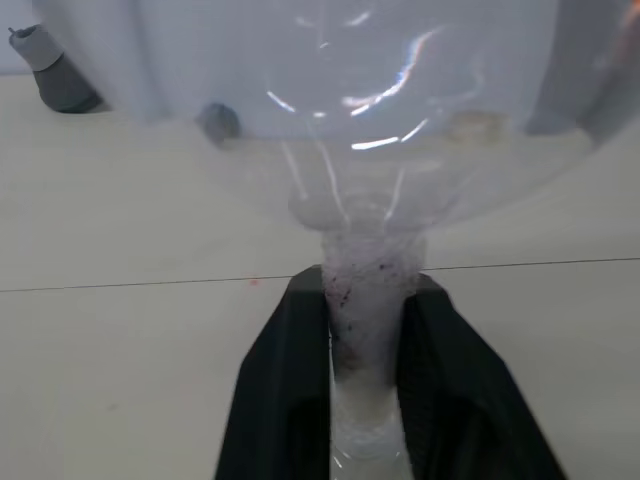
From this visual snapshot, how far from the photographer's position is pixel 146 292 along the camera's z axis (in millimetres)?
203

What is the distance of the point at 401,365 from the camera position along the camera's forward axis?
0.261ft

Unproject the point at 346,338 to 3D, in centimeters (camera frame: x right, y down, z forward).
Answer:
(0.6, 1.9, 7.6)

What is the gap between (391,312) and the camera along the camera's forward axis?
7.4cm

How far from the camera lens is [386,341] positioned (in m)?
0.08

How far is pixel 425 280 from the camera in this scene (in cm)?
8.3

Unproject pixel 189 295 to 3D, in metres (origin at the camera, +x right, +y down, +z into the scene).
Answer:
(-0.063, 0.028, 0.199)

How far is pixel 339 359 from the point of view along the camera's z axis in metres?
0.08

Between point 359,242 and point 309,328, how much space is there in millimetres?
17

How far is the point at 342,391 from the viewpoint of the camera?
0.291 ft

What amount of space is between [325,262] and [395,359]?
2.5cm

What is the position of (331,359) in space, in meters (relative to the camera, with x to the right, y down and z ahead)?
(0.004, 0.026, 0.084)

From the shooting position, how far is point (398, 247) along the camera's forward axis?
0.229 feet

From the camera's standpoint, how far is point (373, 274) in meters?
0.07
